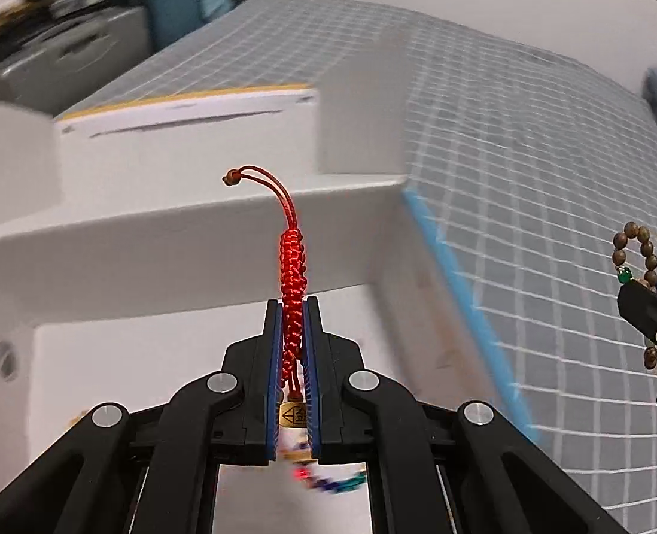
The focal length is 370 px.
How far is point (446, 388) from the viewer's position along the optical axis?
22.8 centimetres

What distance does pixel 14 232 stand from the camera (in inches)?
7.07

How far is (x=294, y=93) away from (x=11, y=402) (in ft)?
1.489

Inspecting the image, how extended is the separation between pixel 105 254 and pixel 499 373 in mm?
256

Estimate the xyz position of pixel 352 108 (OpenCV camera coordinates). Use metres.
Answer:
(0.026, -0.152, 0.332)

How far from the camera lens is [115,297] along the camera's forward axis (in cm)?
25.9

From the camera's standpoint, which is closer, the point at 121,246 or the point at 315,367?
the point at 315,367

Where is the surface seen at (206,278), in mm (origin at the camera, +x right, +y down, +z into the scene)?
(-93, 10, 270)

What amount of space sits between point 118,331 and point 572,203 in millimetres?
626

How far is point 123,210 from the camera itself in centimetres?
20.1

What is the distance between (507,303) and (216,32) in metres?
0.915

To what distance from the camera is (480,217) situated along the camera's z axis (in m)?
0.432

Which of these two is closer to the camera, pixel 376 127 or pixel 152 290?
pixel 152 290

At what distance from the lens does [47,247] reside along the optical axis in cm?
19.8

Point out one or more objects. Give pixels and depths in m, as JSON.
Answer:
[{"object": "small gold charm", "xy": [294, 415], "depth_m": 0.103}, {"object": "grey checked bedspread", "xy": [562, 203], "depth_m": 0.483}]

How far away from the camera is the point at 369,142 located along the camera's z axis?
1.005 ft

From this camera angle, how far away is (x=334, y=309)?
31.9 centimetres
